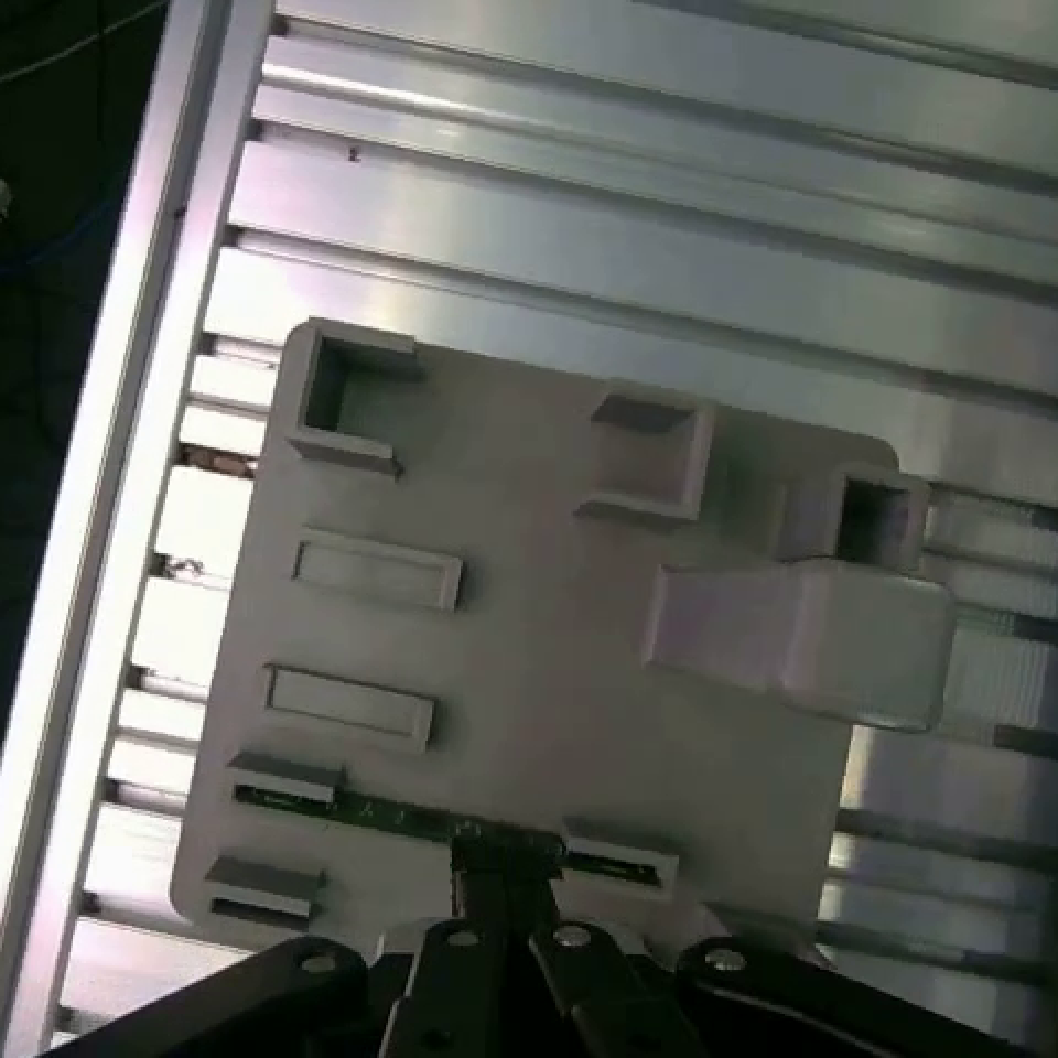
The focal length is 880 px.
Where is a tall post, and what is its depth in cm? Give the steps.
Pixel: (803, 640)
Endpoints: (785, 699), (817, 561)
Apparent size = sqrt((817 - 785)^2 + (699 - 561)^2) = 142 px
Actual size ≈ 2.6 cm
Depth = focal length * actual size / apparent size = 880 * 2.6 / 142 = 16.1 cm
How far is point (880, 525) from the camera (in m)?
0.277
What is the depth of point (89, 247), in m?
1.138
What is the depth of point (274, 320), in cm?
30.8
